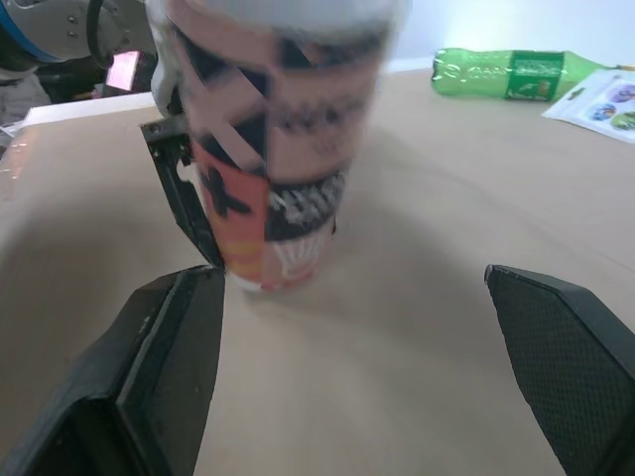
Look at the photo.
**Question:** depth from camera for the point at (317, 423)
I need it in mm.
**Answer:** 143 millimeters

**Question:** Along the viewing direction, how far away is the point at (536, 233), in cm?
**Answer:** 24.1 centimeters

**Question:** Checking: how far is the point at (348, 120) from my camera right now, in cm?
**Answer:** 12.8 centimeters

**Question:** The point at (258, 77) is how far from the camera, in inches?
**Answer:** 4.2 inches

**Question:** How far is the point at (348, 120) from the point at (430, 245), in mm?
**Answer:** 128 millimeters

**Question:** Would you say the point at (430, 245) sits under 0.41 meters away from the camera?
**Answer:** yes

